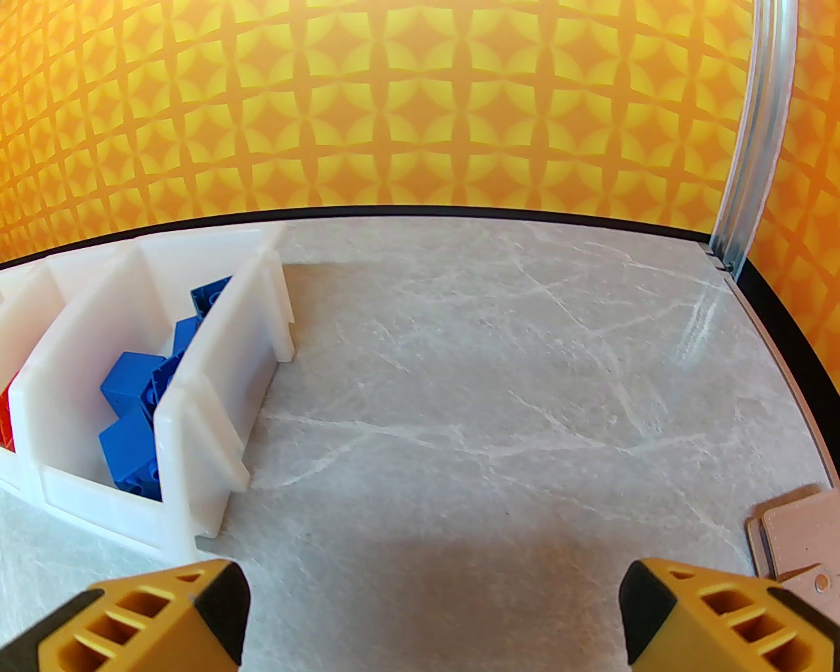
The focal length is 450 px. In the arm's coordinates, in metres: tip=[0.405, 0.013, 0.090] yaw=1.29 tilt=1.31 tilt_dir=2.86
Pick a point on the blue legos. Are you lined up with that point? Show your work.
Blue legos: at (141, 400)
Spot straight below the gripper: (426, 644)
Error right in the picture ≈ -0.152 m
Error up in the picture ≈ 0.099 m
Picture right, in the arm's axes = (cos(yaw), sin(yaw)) = (cos(1.29), sin(1.29)) = (0.277, 0.961)
Picture up, in the arm's axes = (-sin(yaw), cos(yaw)) = (-0.961, 0.277)
Move = error right × picture right + error up × picture up = -0.152 × (0.277, 0.961) + 0.099 × (-0.961, 0.277) = (-0.137, -0.119) m
New position = tip + move = (0.405, 0.013) + (-0.137, -0.119) = (0.268, -0.106) m
Length of the move = √((-0.137)² + (-0.119)²) = 0.181 m
Lined up (within 0.02 m)? 0.181 ≥ 0.02, so no
